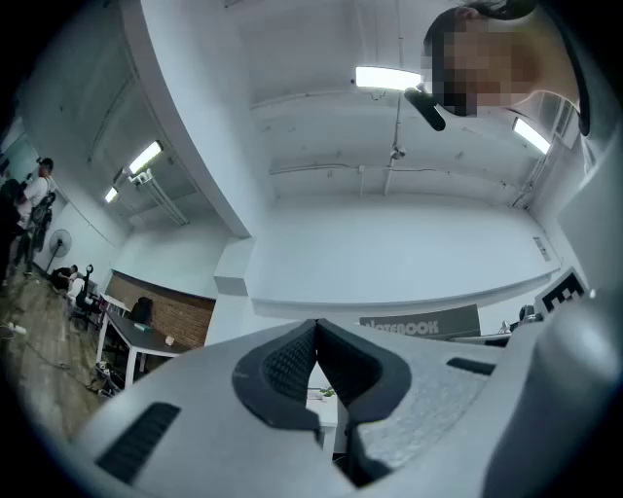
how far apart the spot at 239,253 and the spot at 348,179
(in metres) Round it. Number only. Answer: 1.7
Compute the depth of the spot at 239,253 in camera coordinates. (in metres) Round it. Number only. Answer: 1.5
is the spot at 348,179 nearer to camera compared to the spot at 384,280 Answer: no
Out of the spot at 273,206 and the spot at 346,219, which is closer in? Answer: spot at 346,219
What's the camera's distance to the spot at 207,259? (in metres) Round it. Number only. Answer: 1.8
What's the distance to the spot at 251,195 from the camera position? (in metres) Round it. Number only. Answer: 1.6
